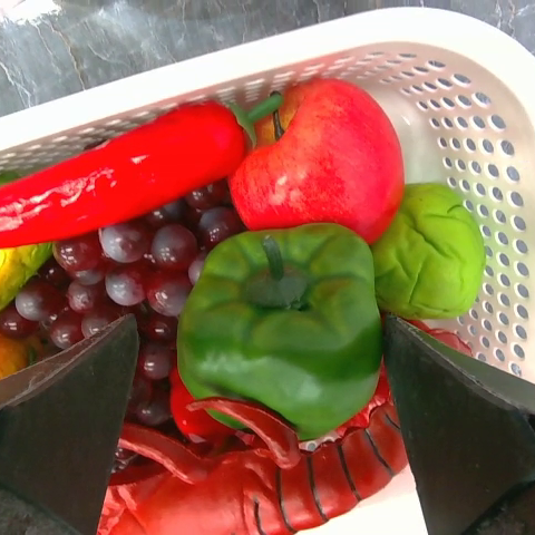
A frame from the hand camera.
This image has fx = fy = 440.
Before grasping the red apple @ (331,169), does the gripper need to go left?
=> no
How far is the green pepper @ (280,328) laterally from where the fingertips are, in mm?
=> 7 millimetres right
Relative to the gripper, is the white basket @ (478,112) on the left?
=> no
Moving forward 100 millimetres along where it's aimed, does the hand stay short of the red apple @ (331,169)?
=> no
With 30 millimetres more along my pointing direction, would I still be short of the white basket @ (478,112)?
=> yes
